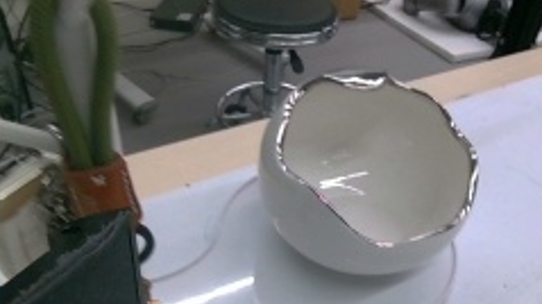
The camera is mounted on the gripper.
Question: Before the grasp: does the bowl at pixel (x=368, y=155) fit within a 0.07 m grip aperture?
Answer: no

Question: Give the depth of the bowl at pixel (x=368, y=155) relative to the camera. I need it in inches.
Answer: 14 in from the camera.

